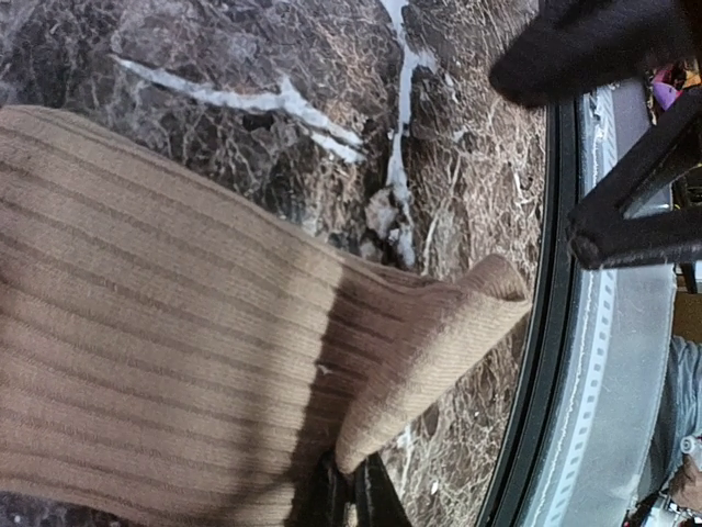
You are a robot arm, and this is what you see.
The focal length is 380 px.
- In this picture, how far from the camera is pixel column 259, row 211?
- It's roughly 0.085 metres from the lens.
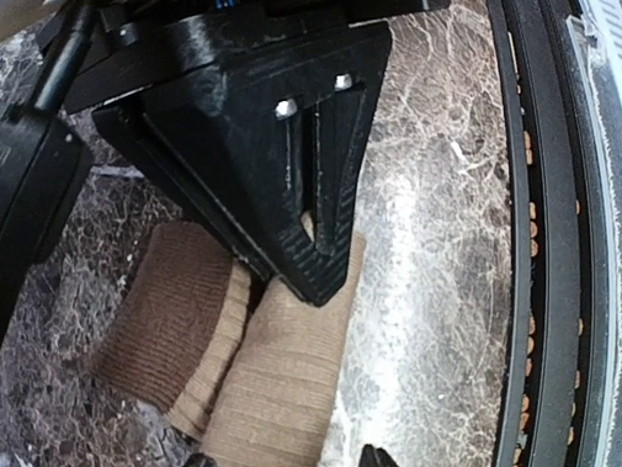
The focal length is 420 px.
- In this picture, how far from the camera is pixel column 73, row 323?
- It's roughly 0.135 metres from the lens.
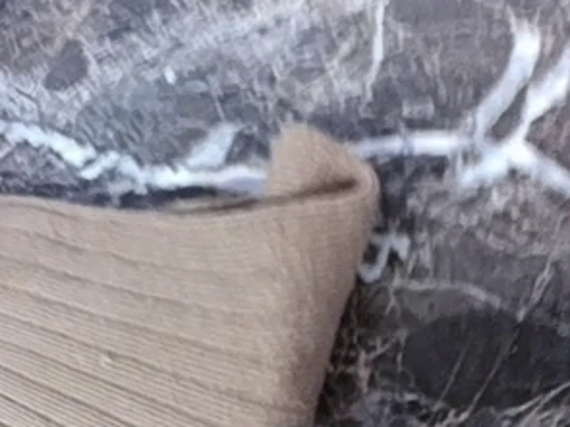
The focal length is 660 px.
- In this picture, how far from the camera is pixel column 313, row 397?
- It's roughly 0.110 metres from the lens.
